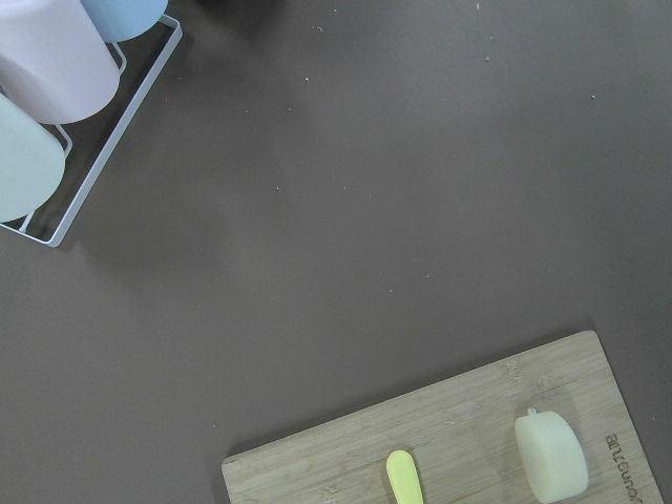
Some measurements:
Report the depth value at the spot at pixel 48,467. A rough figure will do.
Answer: Looks like 37 cm.
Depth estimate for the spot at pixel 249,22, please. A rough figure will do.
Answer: Estimated at 46 cm.
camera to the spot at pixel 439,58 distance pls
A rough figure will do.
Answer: That's 48 cm.
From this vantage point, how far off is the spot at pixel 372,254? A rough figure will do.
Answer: Looks like 43 cm.
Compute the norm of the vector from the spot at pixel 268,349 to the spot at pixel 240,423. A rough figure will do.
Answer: approx 6 cm
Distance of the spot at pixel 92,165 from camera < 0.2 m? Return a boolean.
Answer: false
